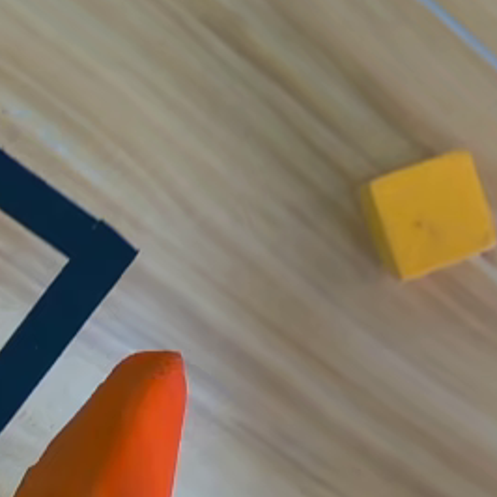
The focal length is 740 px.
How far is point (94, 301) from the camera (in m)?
0.298
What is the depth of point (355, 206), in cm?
30.9
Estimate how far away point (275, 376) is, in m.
0.314
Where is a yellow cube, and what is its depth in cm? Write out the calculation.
Location: (428, 215)
Edge pixels: (374, 235), (483, 196)
Span in pixels = √((483 - 374)² + (235 - 196)²) = 116 px
Physical span ≈ 4.4 cm
Distance from the camera = focal length · physical span / span in pixels = 740 · 4.4 / 116 = 28.1 cm
